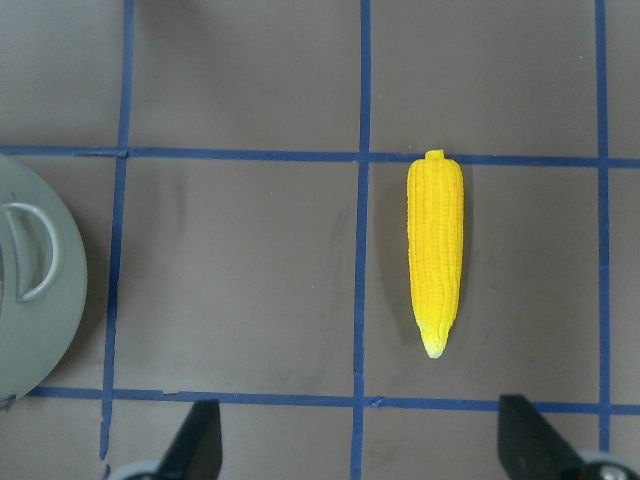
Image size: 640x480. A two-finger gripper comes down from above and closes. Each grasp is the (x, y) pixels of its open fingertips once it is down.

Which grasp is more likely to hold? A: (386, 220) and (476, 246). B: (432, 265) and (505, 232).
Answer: A

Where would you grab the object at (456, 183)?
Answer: [[395, 253], [468, 253]]

